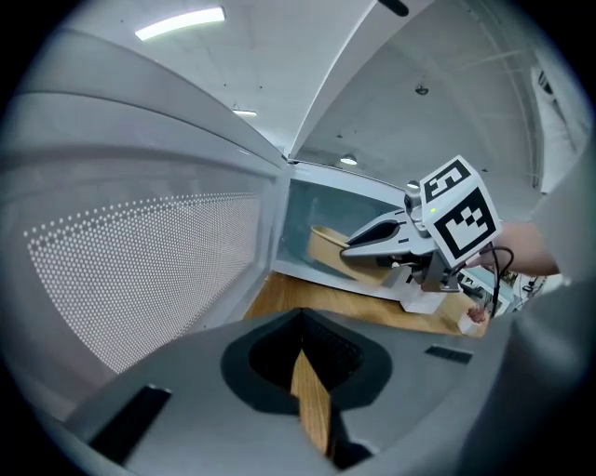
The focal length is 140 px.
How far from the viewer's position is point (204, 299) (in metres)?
0.115

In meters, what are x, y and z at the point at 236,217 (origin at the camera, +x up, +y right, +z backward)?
(0.023, -0.069, -0.143)

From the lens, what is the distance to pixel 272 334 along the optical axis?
7.2 cm

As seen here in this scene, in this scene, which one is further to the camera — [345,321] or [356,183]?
[356,183]

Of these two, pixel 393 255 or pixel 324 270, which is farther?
pixel 324 270

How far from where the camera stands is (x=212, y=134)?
67 millimetres

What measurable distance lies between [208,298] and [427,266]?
0.817 ft

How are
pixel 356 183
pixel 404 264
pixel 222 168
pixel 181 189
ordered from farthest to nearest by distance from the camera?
pixel 356 183 → pixel 404 264 → pixel 222 168 → pixel 181 189

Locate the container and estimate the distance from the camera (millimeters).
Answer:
[326,250], 220 millimeters

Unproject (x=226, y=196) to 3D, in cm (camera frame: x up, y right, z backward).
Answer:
(3.8, -6.6, -11.6)

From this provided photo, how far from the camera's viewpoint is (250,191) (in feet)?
0.504

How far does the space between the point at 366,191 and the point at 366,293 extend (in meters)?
0.223

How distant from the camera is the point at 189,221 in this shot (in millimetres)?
83

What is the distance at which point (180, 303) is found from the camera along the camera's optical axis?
0.084 meters

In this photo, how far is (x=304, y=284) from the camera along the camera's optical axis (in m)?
0.309

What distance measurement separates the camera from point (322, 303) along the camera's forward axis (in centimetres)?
26.7

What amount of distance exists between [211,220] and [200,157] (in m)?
0.054

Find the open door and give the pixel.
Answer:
(140, 270)

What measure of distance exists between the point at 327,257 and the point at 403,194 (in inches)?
7.26
